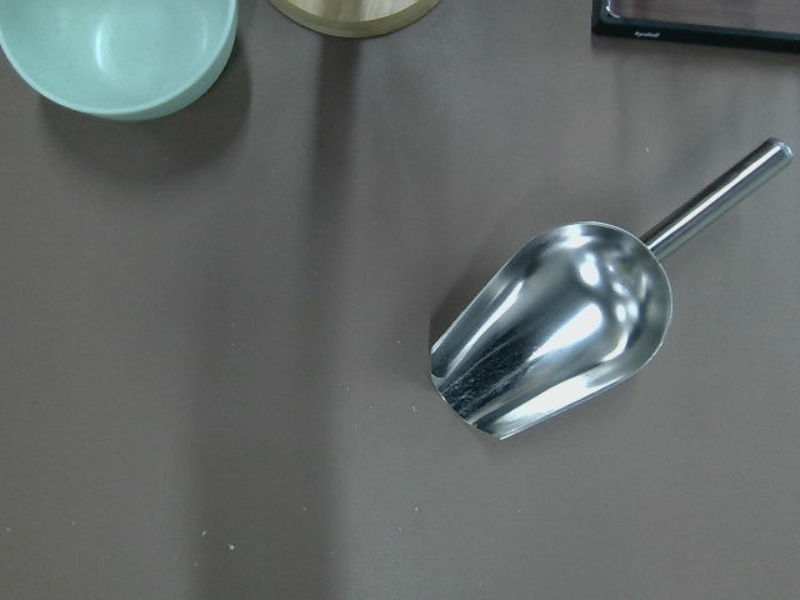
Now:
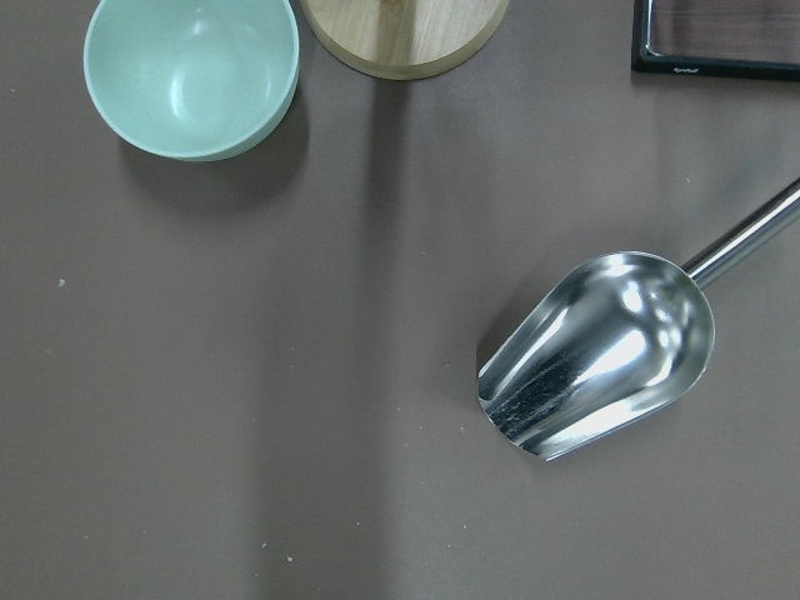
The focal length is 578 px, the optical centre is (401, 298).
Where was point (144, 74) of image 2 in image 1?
[65, 22]
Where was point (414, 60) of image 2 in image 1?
[364, 16]
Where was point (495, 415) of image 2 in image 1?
[448, 393]
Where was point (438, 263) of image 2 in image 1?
[389, 233]
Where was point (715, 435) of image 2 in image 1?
[671, 411]
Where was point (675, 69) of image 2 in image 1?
[636, 33]
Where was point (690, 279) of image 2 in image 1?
[648, 250]
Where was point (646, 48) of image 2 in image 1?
[607, 9]
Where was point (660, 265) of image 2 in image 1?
[619, 236]
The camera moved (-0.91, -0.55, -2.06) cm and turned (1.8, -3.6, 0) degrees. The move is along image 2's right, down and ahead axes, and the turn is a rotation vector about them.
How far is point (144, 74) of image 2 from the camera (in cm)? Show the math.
Same point in image 1: (65, 22)
Lens distortion: small
Without the rotation = (65, 22) rotated by (-1.8, 3.6, 0) degrees = (116, 53)
Parallax in x = 116 - 144 = -28 px
Pixels from centre = 116 - 401 = -285 px
Depth = (focal length * move right - pixels from centre * move ahead) / parallax = (578 * (-0.91) - (-285) * (-2.06)) / (-28) = (-525.98 - 587.1) / (-28) = -1113.08 / (-28) = 39.8 cm
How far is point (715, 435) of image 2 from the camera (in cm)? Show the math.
Same point in image 1: (671, 411)
Lens distortion: small
Without the rotation = (671, 411) rotated by (-1.8, 3.6, 0) degrees = (719, 434)
Parallax in x = 719 - 715 = 4 px, too small to triangulate
Estimated depth: about 37.5 cm
